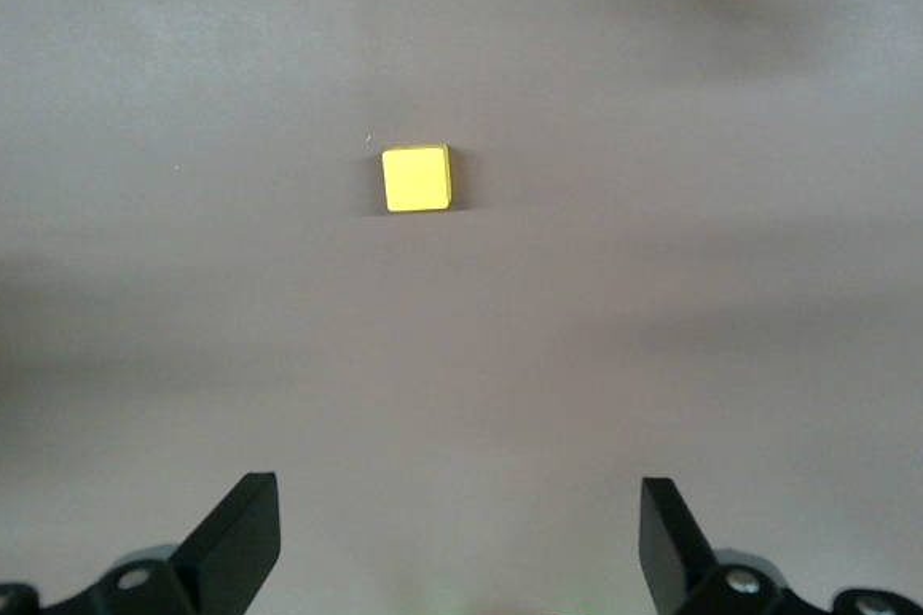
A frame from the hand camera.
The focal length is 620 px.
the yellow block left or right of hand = left
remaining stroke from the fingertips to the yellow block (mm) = 350
